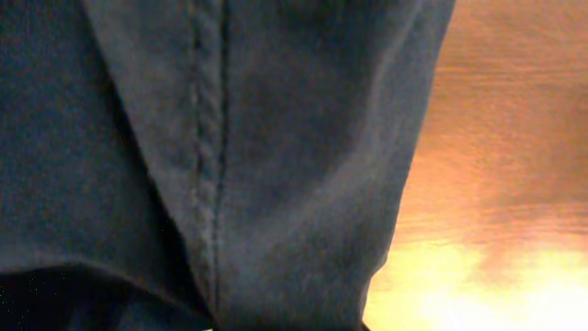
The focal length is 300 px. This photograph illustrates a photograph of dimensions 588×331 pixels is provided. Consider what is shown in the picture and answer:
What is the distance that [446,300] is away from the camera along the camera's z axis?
31.8 centimetres

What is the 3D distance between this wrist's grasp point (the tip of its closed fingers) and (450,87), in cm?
31.1

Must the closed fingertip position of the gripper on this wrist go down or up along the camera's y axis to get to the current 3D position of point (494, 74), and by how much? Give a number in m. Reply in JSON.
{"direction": "up", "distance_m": 0.135}

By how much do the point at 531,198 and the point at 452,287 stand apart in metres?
0.13

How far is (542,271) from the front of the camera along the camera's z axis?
1.038ft

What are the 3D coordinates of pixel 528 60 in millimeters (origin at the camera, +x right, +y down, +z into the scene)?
(257, -116, 324)

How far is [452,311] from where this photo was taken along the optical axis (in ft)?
1.04

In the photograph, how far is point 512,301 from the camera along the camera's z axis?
0.32 metres

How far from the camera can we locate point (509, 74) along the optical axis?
32.4 cm

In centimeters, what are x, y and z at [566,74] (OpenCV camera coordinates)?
(29.6, -9.9, 32.2)

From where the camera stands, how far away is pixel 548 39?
0.32m

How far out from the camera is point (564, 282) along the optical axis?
315mm

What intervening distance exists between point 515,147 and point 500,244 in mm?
106

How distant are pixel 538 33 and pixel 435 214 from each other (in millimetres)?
229

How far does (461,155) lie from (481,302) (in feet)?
0.52

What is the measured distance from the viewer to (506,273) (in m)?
0.32

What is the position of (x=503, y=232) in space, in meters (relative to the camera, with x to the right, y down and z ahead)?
(0.224, 0.071, 0.319)

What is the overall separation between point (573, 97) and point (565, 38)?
0.217ft

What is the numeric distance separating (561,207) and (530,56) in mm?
167

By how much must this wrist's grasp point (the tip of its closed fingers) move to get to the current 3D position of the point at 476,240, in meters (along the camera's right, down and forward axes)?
(0.197, 0.046, 0.224)

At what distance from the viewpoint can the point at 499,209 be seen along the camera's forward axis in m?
0.32
